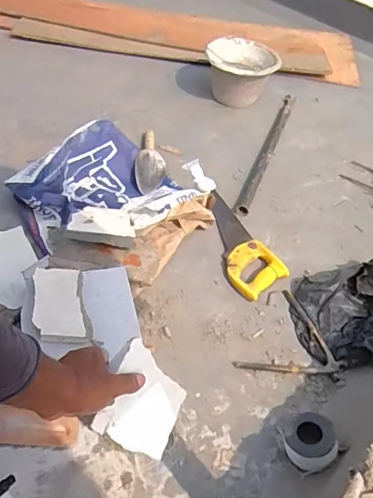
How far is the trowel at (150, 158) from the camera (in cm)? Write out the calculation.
Opposite edges: (149, 130), (149, 193)
Physical size ≈ 18.3 cm
Size in pixels = 193 − 130 = 63 px
Focal length ≈ 460 px
Distance from the camera = focal length × physical size / size in pixels = 460 × 18.3 / 63 = 133.6 cm
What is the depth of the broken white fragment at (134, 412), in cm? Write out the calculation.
Opposite edges: (141, 339), (104, 436)
Physical size ≈ 13.9 cm
Size in pixels = √((141 − 104)² + (436 − 339)²) = 104 px
Distance from the camera = focal length × physical size / size in pixels = 460 × 13.9 / 104 = 61.5 cm
